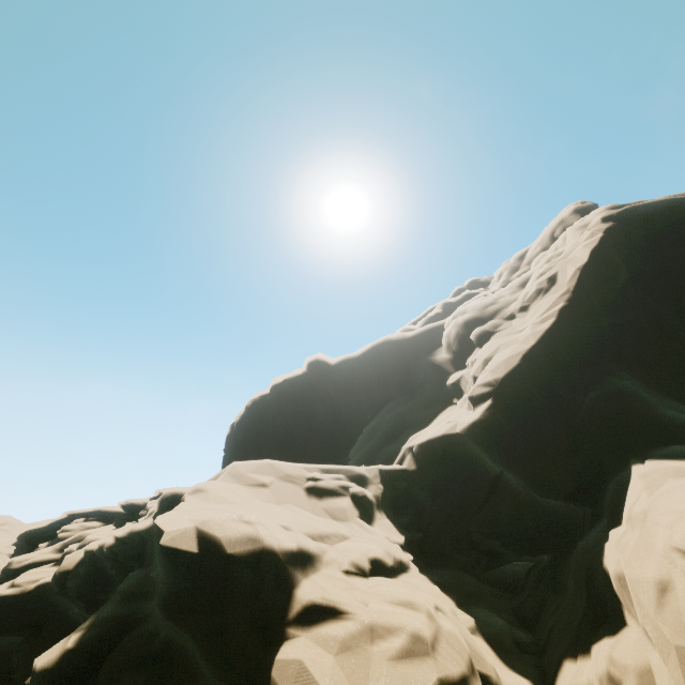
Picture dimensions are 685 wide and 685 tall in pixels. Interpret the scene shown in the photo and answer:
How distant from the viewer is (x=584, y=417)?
11352 millimetres

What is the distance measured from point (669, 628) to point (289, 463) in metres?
9.47

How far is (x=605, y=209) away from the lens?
21.3 m

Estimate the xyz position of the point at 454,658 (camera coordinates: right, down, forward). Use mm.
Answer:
(1947, 5505, 5961)

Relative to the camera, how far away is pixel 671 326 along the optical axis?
1482 cm

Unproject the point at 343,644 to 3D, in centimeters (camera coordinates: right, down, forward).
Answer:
(1, 480, 544)

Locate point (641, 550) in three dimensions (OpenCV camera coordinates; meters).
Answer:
(5.62, 3.91, 6.43)

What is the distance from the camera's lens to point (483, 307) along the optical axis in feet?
78.7

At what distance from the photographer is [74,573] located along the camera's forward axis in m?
10.3

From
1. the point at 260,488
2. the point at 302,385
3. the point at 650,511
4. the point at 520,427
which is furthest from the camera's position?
the point at 302,385

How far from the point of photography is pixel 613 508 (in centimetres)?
831

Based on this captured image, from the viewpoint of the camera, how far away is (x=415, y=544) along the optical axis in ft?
40.5

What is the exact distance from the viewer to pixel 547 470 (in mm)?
10484

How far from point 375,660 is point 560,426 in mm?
9583

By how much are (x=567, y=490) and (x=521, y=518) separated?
1.82 m

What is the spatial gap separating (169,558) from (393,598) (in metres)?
4.41

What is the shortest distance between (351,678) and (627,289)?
61.9ft

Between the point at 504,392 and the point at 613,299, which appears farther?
the point at 613,299

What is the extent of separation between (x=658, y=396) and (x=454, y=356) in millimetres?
11442

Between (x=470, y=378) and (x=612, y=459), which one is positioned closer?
(x=612, y=459)

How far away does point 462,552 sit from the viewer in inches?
471

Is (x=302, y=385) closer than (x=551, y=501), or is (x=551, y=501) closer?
(x=551, y=501)

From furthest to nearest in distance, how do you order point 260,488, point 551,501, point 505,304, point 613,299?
1. point 505,304
2. point 613,299
3. point 551,501
4. point 260,488
